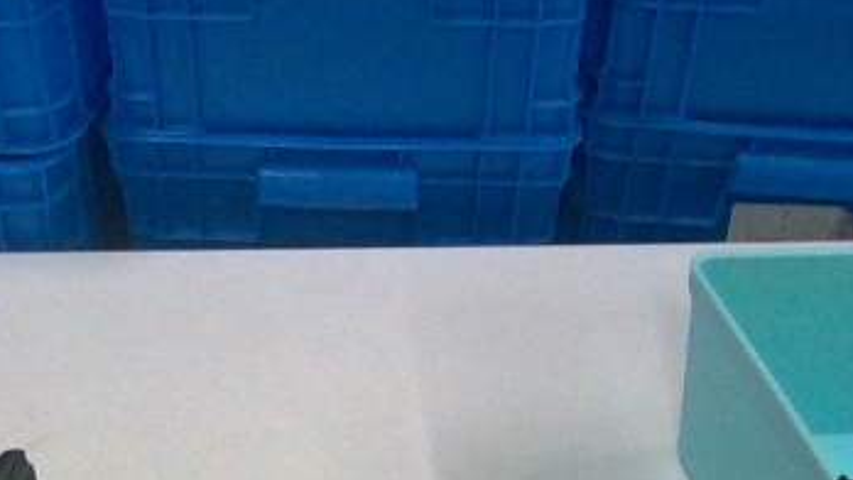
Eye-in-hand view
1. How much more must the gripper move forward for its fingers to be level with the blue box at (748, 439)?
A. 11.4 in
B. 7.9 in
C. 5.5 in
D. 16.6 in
B. 7.9 in
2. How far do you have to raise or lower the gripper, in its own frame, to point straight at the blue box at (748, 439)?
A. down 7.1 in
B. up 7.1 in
A. down 7.1 in
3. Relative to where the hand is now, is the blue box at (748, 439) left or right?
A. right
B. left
A. right
